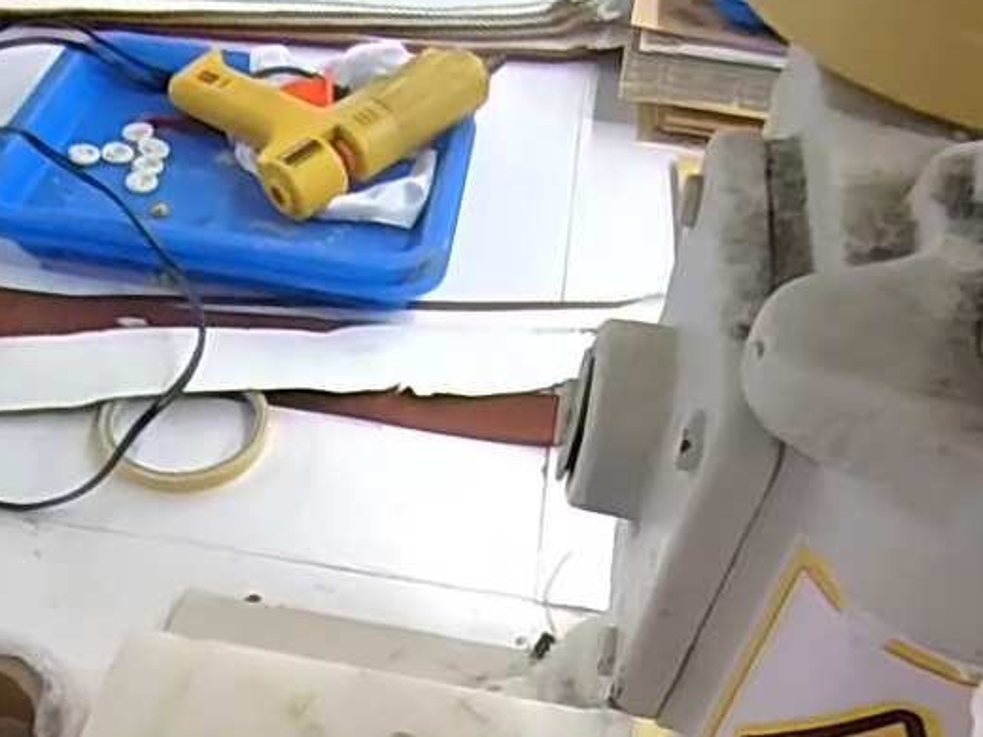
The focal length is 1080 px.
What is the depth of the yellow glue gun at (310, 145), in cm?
71.8
